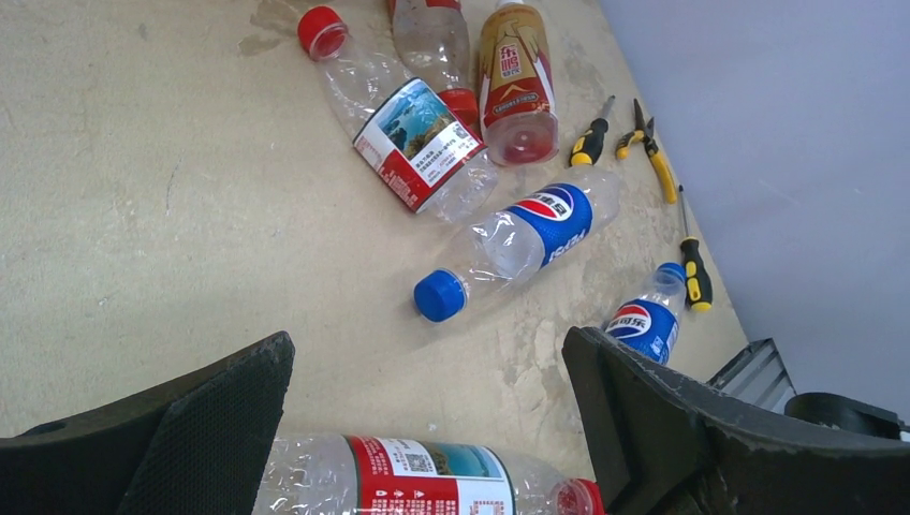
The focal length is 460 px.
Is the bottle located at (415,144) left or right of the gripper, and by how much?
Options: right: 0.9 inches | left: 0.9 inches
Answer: left: 0.9 inches
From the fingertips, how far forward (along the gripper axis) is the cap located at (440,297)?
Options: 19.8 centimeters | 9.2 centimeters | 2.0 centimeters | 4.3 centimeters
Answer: 9.2 centimeters
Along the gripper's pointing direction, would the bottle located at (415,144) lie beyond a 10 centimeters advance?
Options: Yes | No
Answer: Yes
